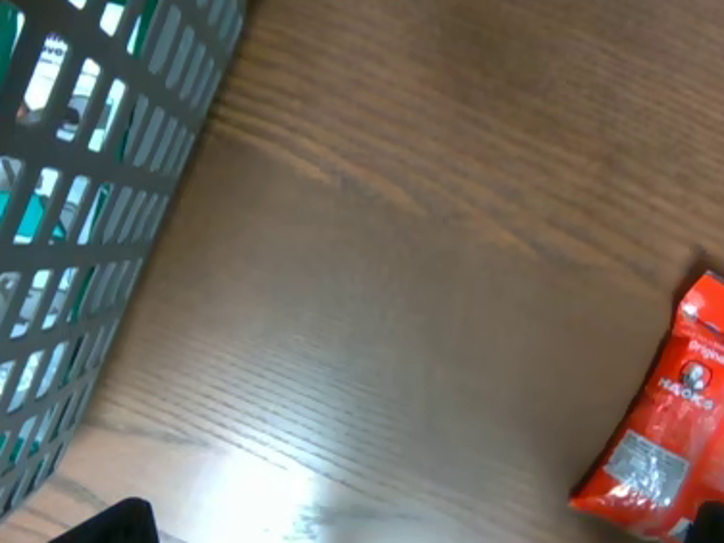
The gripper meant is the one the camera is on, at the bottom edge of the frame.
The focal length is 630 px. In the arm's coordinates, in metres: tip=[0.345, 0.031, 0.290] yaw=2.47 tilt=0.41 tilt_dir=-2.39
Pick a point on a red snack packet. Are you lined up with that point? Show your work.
Red snack packet: at (696, 451)
Going straight down, the gripper lands at: (384, 344)
Offset right in the image: about 0.189 m
Offset up in the image: about -0.062 m
Image right, in the arm's axes = (cos(yaw), sin(yaw)) = (cos(2.47), sin(2.47)) = (-0.783, 0.622)
Image up, in the arm's axes = (-sin(yaw), cos(yaw)) = (-0.622, -0.783)
Move = offset right * image right + offset up * image up = 0.189 * (-0.783, 0.622) + (-0.062) * (-0.622, -0.783) = (-0.109, 0.166) m
Target = tip + move = (0.345, 0.031) + (-0.109, 0.166) = (0.236, 0.197) m
Distance to move = sqrt((-0.109)^2 + 0.166^2) = 0.199 m
Lined up (within 0.02 m)? 0.199 >= 0.02, so no
